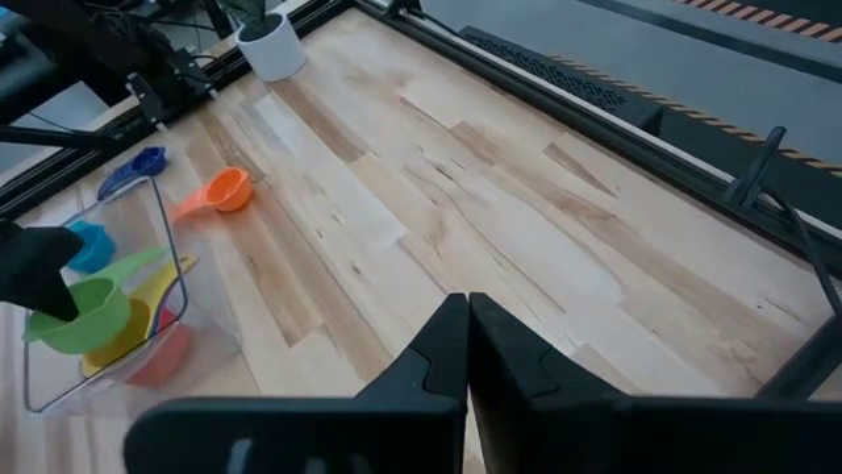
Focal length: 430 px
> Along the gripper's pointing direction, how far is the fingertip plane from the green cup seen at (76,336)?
Approximately 23.3 centimetres
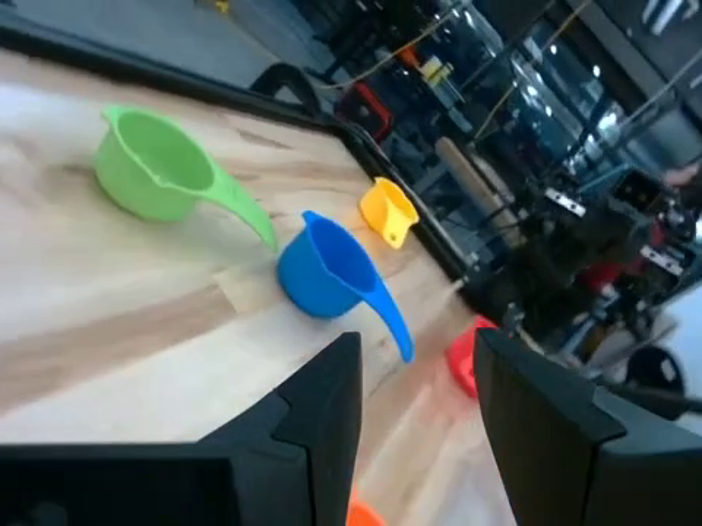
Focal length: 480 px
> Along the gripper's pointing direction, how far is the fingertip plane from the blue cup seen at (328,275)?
Approximately 23.4 centimetres
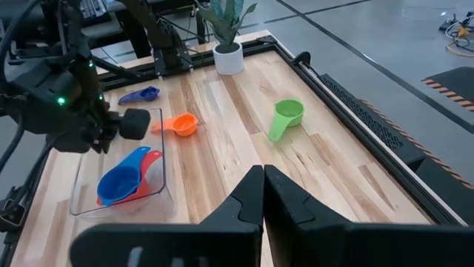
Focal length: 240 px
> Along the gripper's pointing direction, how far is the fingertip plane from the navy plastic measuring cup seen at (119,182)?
Approximately 29.8 centimetres
